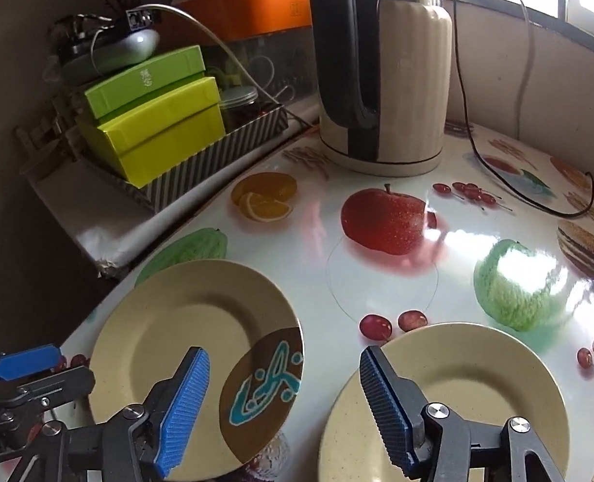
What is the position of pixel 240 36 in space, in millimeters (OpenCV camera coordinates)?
(-72, -285, 337)

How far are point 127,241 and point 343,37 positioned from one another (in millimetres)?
268

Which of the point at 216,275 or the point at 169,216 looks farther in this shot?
the point at 169,216

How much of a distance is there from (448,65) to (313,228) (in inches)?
8.46

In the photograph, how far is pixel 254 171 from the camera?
0.322m

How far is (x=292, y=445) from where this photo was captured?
0.433 feet

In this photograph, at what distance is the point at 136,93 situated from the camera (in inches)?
11.02

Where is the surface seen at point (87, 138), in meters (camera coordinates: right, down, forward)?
(-0.327, -0.173, 0.369)

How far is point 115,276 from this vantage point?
0.267m

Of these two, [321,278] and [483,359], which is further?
[321,278]

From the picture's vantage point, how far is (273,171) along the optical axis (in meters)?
0.316

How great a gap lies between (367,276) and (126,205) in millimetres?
291

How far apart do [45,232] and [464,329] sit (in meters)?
1.039

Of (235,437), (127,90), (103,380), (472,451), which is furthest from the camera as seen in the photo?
(127,90)

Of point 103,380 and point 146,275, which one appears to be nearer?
point 103,380

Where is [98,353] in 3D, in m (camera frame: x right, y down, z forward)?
(-0.138, 0.075, 0.163)

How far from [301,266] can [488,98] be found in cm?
41.8

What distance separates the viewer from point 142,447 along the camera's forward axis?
58mm

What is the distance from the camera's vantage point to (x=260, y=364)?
154 millimetres

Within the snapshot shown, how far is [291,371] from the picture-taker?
0.144 metres

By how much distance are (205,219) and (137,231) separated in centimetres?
8.3

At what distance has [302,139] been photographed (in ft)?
1.213

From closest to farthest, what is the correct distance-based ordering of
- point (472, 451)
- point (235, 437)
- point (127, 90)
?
1. point (472, 451)
2. point (235, 437)
3. point (127, 90)
